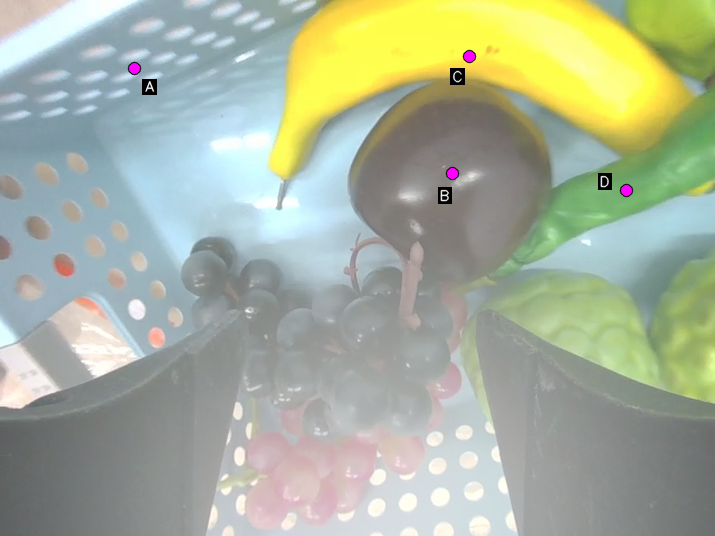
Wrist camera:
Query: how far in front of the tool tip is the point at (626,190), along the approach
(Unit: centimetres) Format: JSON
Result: {"estimate_cm": 1.5}
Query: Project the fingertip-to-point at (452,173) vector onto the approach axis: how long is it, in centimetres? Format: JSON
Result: {"estimate_cm": 1.8}
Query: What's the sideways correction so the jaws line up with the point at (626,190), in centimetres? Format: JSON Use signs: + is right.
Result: {"right_cm": 7.6}
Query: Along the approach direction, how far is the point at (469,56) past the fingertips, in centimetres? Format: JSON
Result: {"estimate_cm": 4.8}
